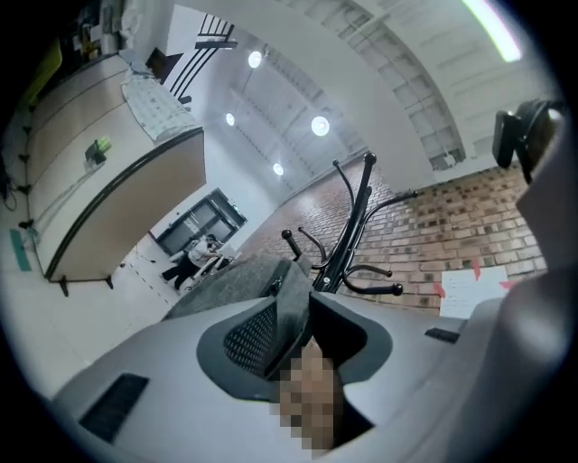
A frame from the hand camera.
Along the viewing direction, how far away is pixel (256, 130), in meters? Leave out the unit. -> 4.658
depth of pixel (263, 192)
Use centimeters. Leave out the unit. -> 562.5
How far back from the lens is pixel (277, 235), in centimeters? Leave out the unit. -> 267.9
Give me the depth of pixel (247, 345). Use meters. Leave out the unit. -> 0.066
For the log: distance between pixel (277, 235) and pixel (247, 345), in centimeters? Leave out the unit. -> 262.3
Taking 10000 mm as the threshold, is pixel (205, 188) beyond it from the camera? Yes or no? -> No.
